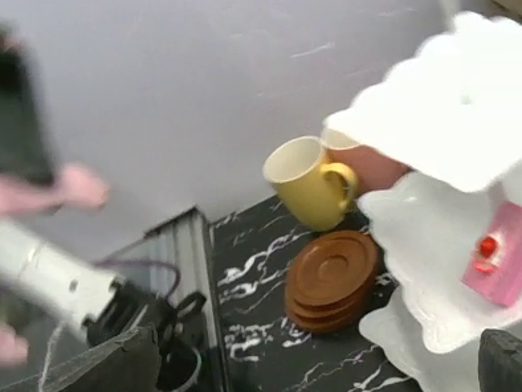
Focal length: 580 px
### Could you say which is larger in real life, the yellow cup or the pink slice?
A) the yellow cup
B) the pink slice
A) the yellow cup

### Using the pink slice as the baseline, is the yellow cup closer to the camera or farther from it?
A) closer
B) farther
B) farther

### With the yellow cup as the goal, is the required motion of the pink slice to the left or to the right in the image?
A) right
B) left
B) left

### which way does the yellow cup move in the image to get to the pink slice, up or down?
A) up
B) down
B) down

